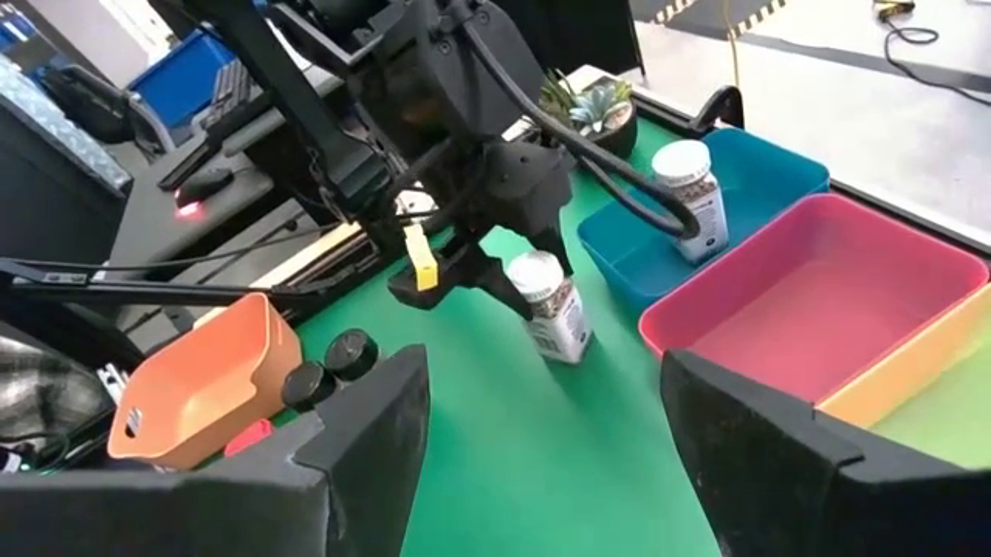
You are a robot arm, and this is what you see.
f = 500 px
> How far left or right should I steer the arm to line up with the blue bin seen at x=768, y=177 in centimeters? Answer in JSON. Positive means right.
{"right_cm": 23.7}
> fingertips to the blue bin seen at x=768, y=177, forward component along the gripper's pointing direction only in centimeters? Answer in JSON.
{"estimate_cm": 37.6}
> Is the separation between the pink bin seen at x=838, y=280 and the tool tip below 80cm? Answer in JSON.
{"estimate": true}
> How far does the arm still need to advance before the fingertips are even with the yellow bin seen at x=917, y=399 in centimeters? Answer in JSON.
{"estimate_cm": 18.5}
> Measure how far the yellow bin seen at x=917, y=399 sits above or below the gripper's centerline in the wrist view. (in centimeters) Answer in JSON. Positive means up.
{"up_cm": -13.2}
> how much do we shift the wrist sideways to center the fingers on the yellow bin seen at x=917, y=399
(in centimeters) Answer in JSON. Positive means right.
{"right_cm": 26.2}
